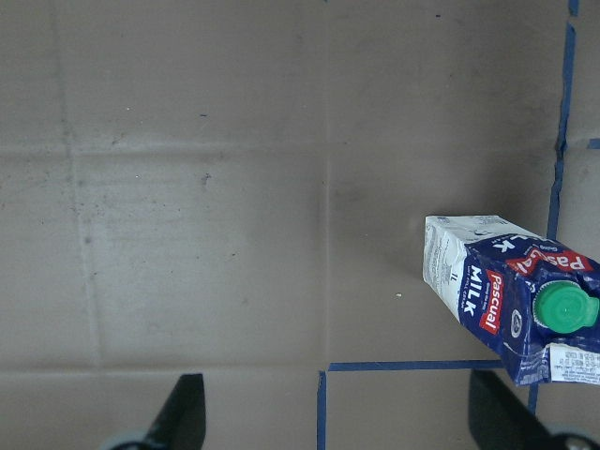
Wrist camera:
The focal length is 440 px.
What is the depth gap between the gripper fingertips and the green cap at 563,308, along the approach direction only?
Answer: 10.4 cm
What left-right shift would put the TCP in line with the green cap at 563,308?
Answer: right by 14.6 cm
